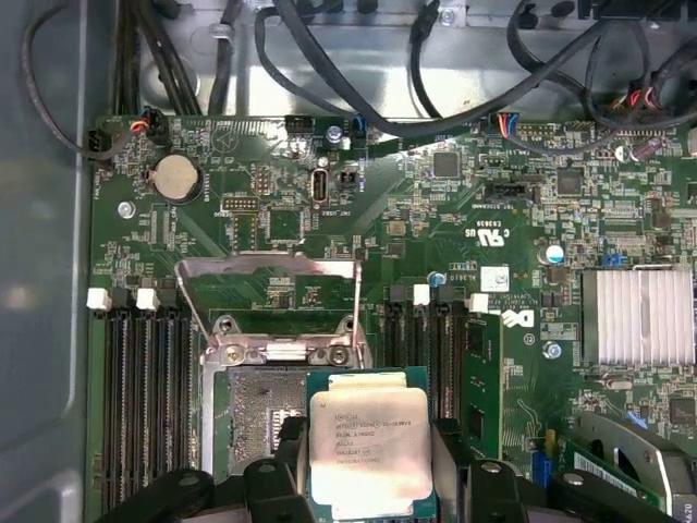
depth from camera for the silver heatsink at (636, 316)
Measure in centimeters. 19.0 cm.
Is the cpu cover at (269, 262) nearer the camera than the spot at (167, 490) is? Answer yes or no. No.
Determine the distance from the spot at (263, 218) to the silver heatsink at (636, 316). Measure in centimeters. 17.3 cm.
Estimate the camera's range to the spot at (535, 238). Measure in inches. 7.9 in.
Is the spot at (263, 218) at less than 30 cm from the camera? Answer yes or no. Yes.
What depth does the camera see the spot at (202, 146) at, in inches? 7.8 in.
